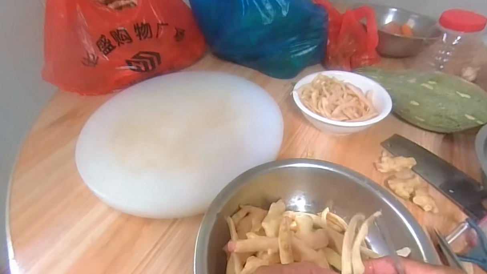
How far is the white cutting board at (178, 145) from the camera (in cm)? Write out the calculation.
Edges: (75, 145), (280, 145)
Actual size ≈ 44.8 cm
Apparent size = 280 - 75 = 205 px
Focal length ≈ 270 px
Depth = focal length * actual size / apparent size = 270 * 44.8 / 205 = 59.0 cm
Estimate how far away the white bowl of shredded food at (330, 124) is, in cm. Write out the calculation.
Edges: (293, 100), (392, 101)
Actual size ≈ 21.6 cm
Apparent size = sqrt((392 - 293)^2 + (101 - 100)^2) = 99 px
Depth = focal length * actual size / apparent size = 270 * 21.6 / 99 = 58.9 cm
